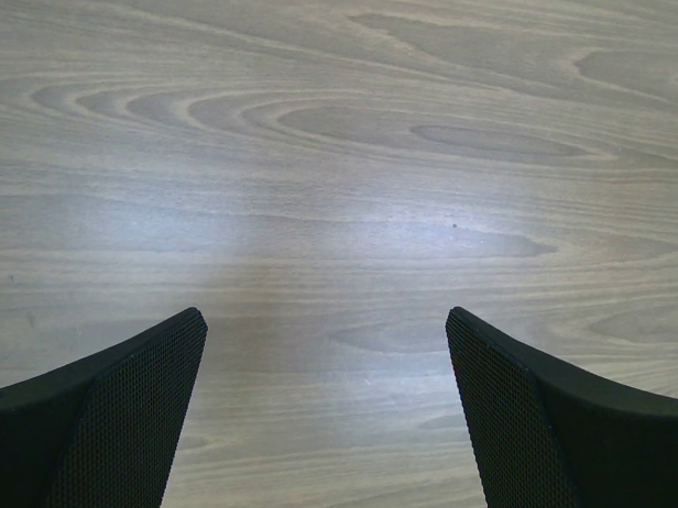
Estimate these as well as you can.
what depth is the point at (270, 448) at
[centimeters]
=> 28.6 centimeters
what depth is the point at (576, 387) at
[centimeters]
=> 7.7 centimeters
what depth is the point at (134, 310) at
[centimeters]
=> 26.6 centimeters
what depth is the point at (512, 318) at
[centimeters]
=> 33.4 centimeters
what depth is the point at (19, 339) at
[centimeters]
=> 25.0 centimeters
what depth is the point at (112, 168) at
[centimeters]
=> 26.4 centimeters
